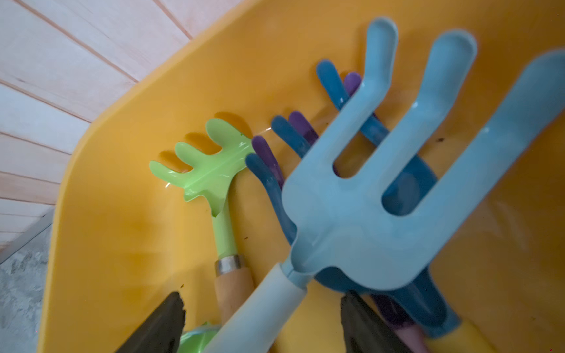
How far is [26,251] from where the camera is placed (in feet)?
0.947

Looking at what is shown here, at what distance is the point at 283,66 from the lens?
0.118 m

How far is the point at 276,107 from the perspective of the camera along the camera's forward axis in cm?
13.9

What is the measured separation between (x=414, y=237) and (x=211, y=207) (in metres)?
0.116

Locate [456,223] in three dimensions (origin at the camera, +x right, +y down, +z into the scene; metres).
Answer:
(0.063, 0.016, 0.086)

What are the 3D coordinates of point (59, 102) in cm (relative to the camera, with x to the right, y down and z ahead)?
(-20.7, -6.5, 18.7)

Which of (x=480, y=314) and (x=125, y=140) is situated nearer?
(x=480, y=314)

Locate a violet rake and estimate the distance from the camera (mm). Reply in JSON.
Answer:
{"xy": [269, 156], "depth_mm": 133}

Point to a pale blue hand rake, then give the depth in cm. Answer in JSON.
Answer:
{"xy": [354, 230], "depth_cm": 9.6}

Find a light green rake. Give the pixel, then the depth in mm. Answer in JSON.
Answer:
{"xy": [210, 176], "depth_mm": 157}

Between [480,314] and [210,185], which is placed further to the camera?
[210,185]

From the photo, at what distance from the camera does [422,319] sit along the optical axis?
0.286ft

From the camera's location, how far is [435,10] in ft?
0.320

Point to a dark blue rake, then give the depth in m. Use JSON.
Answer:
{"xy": [330, 81], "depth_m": 0.120}

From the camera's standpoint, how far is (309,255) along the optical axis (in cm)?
9.7

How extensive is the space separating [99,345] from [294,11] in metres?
0.188

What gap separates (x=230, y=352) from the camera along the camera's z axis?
0.087 meters

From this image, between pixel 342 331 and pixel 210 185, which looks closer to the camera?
pixel 342 331

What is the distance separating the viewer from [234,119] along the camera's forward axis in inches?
5.47

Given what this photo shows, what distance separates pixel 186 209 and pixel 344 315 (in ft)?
0.423

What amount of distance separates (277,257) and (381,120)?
0.095 m
